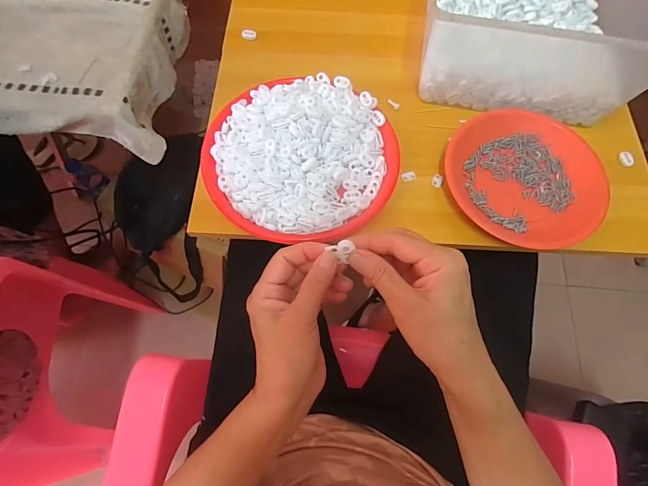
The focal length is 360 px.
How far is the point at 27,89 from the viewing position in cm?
48.8

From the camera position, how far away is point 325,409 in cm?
46.4

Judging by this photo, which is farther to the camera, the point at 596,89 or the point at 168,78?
the point at 168,78

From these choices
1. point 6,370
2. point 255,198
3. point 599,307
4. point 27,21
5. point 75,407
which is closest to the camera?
point 255,198

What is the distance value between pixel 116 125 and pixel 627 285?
3.832 feet

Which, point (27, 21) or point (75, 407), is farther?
point (75, 407)

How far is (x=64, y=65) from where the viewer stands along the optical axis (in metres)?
0.502

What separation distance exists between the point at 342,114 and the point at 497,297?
307 millimetres

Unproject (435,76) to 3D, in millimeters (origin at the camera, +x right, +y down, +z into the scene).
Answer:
(144, -216, 463)

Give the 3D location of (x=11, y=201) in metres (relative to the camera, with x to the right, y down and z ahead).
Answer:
(-0.606, -0.079, 0.693)

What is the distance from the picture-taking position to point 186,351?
2.819 ft

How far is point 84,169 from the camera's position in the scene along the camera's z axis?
0.771m

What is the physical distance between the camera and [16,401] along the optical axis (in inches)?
18.96

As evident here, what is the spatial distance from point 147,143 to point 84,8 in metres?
0.236

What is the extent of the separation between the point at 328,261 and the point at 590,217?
1.168 ft

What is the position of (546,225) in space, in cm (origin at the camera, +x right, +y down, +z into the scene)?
(27.3, -2.1, 43.8)

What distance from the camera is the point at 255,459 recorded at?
0.923 ft

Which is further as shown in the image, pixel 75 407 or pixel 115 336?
pixel 115 336

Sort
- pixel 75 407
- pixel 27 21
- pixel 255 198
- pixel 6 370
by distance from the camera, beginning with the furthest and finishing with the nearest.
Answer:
pixel 75 407
pixel 27 21
pixel 6 370
pixel 255 198

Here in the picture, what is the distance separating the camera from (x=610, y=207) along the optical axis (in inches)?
17.14

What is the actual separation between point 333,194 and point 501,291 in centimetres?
24.9

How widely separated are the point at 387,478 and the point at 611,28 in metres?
0.660

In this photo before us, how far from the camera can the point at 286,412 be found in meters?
0.266
